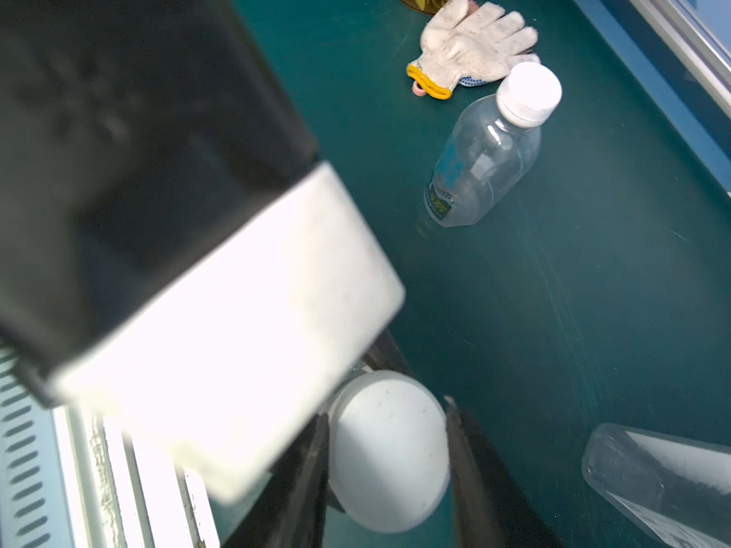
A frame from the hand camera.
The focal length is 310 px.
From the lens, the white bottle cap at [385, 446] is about 9.3 centimetres away.
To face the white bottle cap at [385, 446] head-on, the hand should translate 0.2 centimetres right and 0.2 centimetres down.
